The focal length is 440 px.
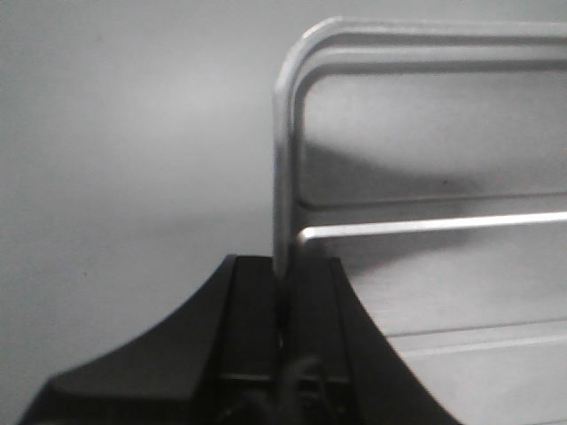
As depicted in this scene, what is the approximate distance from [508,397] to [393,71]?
0.156m

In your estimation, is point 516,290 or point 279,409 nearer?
point 279,409

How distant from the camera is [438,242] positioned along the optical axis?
6.40 inches

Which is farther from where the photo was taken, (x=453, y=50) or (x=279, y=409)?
(x=453, y=50)

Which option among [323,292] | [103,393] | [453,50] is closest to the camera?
[103,393]

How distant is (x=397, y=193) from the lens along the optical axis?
159 millimetres

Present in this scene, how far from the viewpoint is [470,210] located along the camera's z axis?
0.161 meters

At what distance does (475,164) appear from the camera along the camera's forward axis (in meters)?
0.157

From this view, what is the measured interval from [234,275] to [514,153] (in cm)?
11.2

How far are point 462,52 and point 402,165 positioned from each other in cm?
4.1

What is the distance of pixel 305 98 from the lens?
14.1 cm

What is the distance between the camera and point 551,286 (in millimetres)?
173

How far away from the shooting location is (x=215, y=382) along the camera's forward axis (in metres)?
0.075

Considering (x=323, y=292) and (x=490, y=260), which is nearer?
(x=323, y=292)

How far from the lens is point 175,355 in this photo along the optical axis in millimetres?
70

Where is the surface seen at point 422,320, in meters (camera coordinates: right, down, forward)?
(0.058, 0.050, 0.171)

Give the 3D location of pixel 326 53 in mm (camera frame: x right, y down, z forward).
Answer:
(16, -42, 131)

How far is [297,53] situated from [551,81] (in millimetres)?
91

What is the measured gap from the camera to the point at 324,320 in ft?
0.289

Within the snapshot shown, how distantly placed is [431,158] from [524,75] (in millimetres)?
40

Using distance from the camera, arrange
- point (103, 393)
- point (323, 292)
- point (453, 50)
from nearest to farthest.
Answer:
point (103, 393) → point (323, 292) → point (453, 50)

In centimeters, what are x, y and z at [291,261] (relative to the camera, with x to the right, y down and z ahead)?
(0.4, 1.8, 11.3)

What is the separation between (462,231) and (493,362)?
2.59 inches
